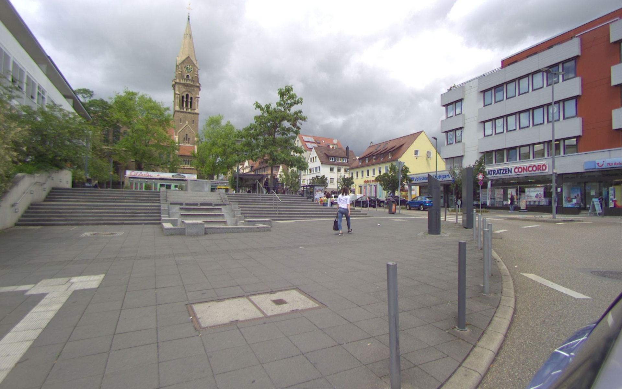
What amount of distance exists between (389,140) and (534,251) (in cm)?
6040

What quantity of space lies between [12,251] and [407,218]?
1663 cm

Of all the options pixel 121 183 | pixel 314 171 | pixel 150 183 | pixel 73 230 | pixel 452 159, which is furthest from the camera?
pixel 314 171

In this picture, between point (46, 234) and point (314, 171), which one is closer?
point (46, 234)

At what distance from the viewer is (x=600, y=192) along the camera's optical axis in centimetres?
2804

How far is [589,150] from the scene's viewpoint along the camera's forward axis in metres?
26.1

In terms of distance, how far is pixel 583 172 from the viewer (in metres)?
27.5

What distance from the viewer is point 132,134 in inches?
2512

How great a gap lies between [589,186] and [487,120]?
46.0ft

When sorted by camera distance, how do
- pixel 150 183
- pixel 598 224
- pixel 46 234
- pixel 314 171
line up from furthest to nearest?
pixel 314 171
pixel 150 183
pixel 598 224
pixel 46 234

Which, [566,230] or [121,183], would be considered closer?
[566,230]

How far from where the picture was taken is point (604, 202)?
25.5m

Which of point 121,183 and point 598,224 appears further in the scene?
point 121,183

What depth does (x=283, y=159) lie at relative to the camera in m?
22.5

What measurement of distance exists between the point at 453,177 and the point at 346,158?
45716 mm

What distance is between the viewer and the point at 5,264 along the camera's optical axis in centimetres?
636

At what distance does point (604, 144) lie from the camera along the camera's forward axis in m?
27.9

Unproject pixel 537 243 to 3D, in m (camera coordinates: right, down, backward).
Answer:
(7.19, 1.58, -10.02)

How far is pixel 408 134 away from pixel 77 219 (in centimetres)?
5749

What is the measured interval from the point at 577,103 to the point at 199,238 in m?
36.0

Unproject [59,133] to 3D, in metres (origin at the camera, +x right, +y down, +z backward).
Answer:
(-13.24, -2.93, -17.22)

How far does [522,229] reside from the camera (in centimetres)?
1397

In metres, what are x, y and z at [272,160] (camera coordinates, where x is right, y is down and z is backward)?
(-2.35, -1.97, -21.89)
